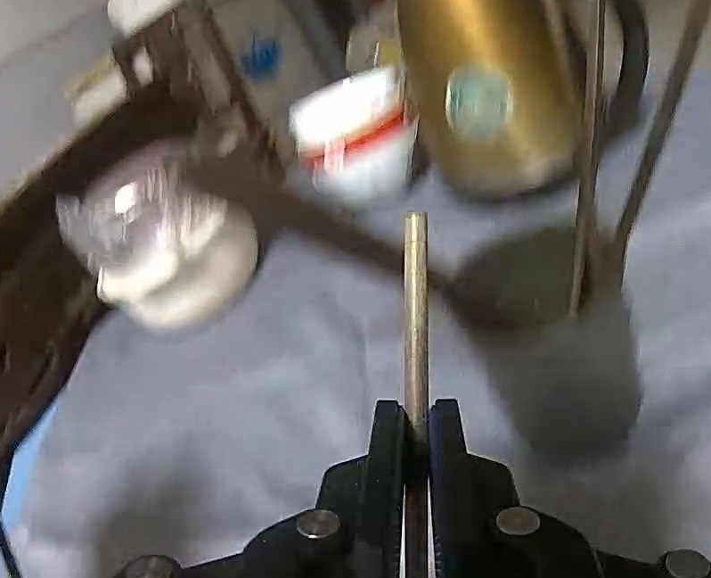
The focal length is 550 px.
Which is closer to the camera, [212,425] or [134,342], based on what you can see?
[212,425]

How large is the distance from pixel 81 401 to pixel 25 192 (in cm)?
28.4

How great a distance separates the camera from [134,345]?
579mm

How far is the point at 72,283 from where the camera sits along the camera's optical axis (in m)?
0.673

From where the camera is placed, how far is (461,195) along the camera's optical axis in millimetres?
473

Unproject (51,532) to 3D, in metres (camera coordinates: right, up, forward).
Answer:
(-0.276, -0.217, 0.400)

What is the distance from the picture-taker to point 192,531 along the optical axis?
0.340 metres

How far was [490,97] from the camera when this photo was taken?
1.240 feet

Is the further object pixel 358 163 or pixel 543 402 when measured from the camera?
pixel 358 163

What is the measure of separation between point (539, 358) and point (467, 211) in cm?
28.4

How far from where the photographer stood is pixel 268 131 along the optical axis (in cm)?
159.4

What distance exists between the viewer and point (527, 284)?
9.84 inches

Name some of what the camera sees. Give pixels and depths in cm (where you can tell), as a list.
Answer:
- dark grey utensil holder [578, 355]: 20.6 cm
- brownish chopstick [414, 311]

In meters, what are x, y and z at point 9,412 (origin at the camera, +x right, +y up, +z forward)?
(-0.416, -0.149, 0.549)

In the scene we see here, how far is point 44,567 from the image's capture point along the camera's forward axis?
1.219 ft

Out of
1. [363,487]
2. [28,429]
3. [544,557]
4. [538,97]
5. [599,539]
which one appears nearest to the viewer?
[544,557]

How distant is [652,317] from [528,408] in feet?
0.423

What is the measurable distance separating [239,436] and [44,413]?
1.161ft
